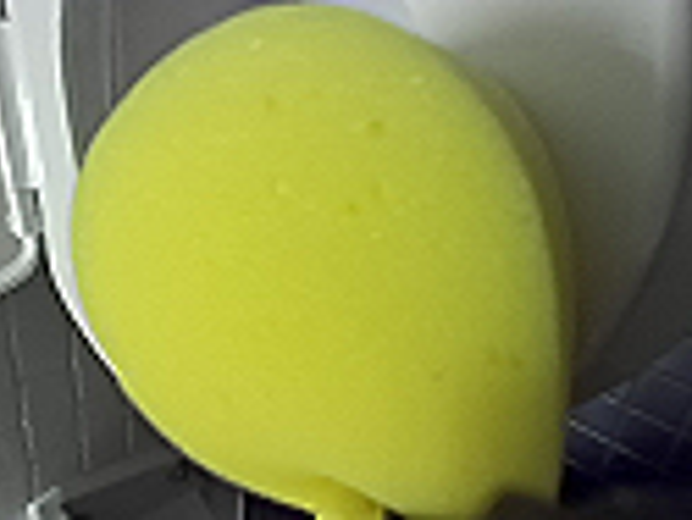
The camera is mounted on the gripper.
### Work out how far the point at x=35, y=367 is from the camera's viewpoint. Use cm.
79.4 centimeters

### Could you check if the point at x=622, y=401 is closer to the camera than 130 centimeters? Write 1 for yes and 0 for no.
1

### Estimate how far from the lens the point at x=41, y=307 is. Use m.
0.768 meters

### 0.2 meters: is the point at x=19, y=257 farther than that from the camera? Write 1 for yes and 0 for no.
1

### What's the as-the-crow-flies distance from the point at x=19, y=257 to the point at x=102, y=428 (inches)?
23.8 inches

